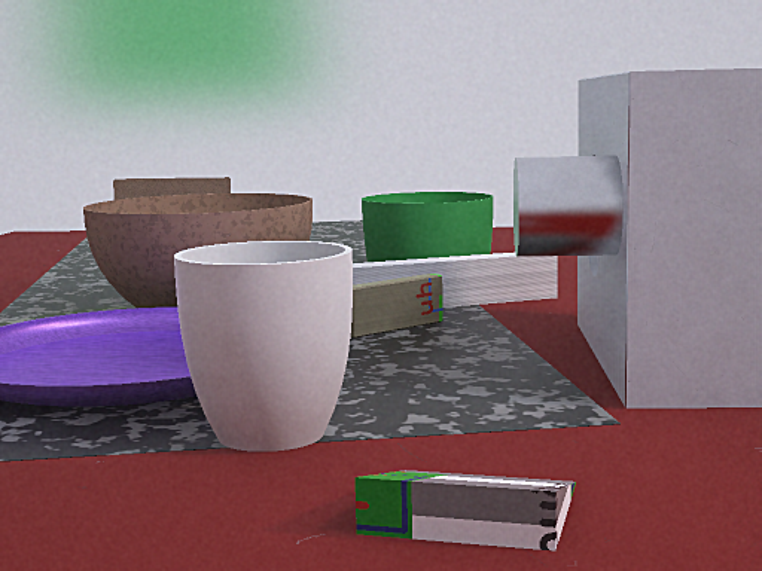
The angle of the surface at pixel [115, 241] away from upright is 8 deg.
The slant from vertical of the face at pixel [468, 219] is 3 deg.
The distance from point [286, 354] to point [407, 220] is 34 centimetres.
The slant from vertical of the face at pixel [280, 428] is 22 deg.
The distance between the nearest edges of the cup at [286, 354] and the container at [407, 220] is 28 centimetres.
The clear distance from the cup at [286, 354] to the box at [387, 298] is 12 centimetres.
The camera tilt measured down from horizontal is 9 deg.
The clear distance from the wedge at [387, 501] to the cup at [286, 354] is 4 centimetres.
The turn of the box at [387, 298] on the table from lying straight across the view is 38 deg.
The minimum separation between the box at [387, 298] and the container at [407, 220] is 12 centimetres.
